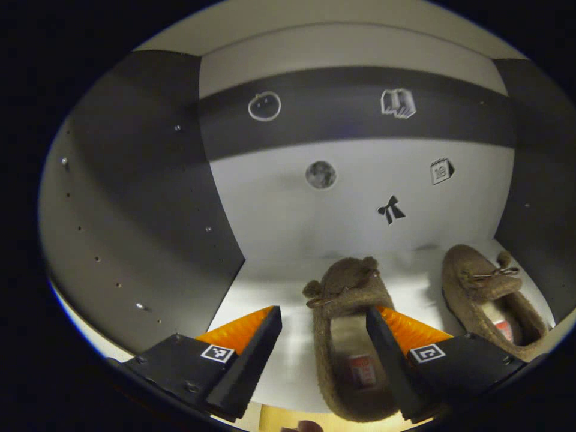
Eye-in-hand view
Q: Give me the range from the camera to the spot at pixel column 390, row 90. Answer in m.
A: 0.168 metres
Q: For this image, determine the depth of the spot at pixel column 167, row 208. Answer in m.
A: 0.193 metres
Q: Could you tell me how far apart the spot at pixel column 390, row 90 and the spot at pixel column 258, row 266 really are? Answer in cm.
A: 37.6 centimetres
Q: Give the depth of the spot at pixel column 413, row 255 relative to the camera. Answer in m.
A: 0.263 metres
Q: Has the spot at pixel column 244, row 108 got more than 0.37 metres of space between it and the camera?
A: No
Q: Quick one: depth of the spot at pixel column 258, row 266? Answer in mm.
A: 336 millimetres
